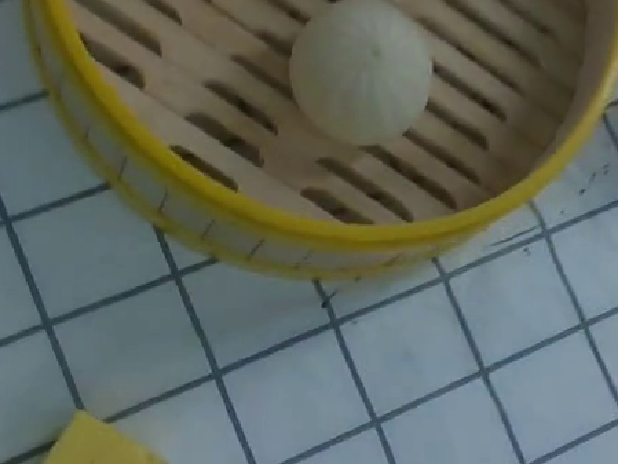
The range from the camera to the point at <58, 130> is 0.474m.
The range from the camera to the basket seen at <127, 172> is 0.439m.
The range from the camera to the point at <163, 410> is 0.456m.
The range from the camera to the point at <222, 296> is 0.471m.
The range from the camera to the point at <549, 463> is 0.482m.
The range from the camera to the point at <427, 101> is 0.475m.
